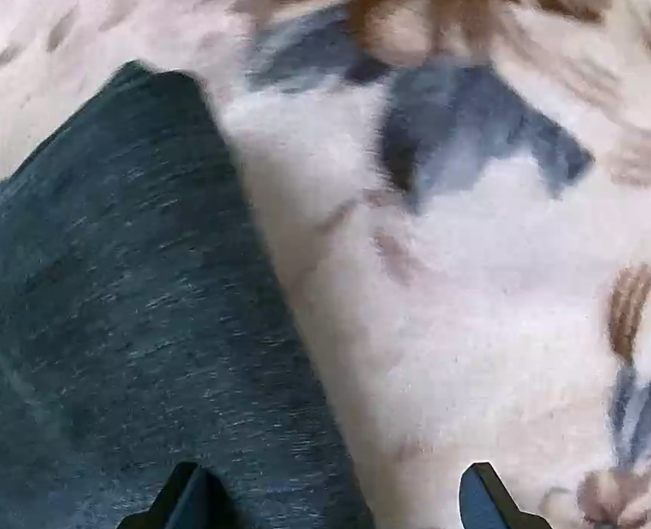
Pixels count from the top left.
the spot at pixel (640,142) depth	9 cm
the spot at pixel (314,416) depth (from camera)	9 cm
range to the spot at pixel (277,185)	10 cm
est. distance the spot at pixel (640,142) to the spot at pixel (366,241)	7 cm
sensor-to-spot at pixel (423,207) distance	9 cm
